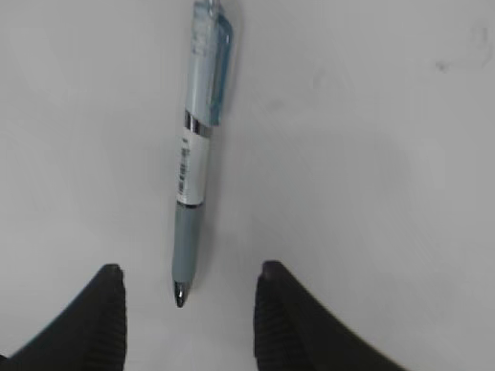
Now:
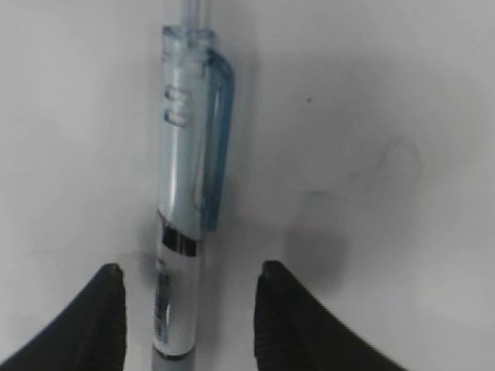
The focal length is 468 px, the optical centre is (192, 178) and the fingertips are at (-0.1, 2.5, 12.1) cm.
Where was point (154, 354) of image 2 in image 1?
[177, 205]
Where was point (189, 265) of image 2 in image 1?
[202, 143]
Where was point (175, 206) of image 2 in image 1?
[195, 104]
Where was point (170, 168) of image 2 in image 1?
[193, 80]
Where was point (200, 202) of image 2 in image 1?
[210, 104]
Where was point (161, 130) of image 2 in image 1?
[189, 58]
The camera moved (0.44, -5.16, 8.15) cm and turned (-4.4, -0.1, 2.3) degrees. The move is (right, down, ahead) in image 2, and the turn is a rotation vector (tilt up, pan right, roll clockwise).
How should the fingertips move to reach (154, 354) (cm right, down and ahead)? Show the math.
Same point in image 1: (177, 205)
Lens distortion: small
With the camera's turn undone = (177, 205) rotated by (4.4, 0.1, -2.3) degrees = (178, 170)
Shift in y = 170 - 354 = -184 px
Pixels from centre = 170 - 178 = -8 px
Depth = (focal length * move down - pixels from centre * move ahead) / shift = (468 * (-5.16) - (-8) * 8.15) / (-184) = (-2414.88 - (-65.2)) / (-184) = -2349.68 / (-184) = 12.8 cm
Right of the camera = (x - centre x) * depth / focal length = (154 - 192) * 12.8 / 468 = -1.0 cm
Down from the camera = (y - centre y) * depth / focal length = (354 - 178) * 12.8 / 468 = 4.8 cm
Offset = (right, down, depth) - fingertips = (-1.0, 4.8, 12.8) - (-0.1, 2.5, 12.1) = (-0.9, 2.3, 0.7) cm
Between the fingers? no
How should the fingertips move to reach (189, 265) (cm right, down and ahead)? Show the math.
Same point in image 1: (202, 143)
Lens distortion: small
With the camera's turn undone = (202, 143) rotated by (4.4, 0.1, -2.3) degrees = (201, 106)
Shift in y = 106 - 265 = -159 px
Pixels from centre = 106 - 178 = -72 px
Depth = (focal length * move down - pixels from centre * move ahead) / shift = (468 * (-5.16) - (-72) * 8.15) / (-159) = (-2414.88 - (-586.8)) / (-159) = -1828.08 / (-159) = 11.5 cm
Right of the camera = (x - centre x) * depth / focal length = (189 - 192) * 11.5 / 468 = -0.1 cm
Down from the camera = (y - centre y) * depth / focal length = (265 - 178) * 11.5 / 468 = 2.1 cm
Offset = (right, down, depth) - fingertips = (-0.1, 2.1, 11.5) - (-0.1, 2.5, 12.1) = (0.0, -0.4, -0.6) cm
Between the fingers? yes
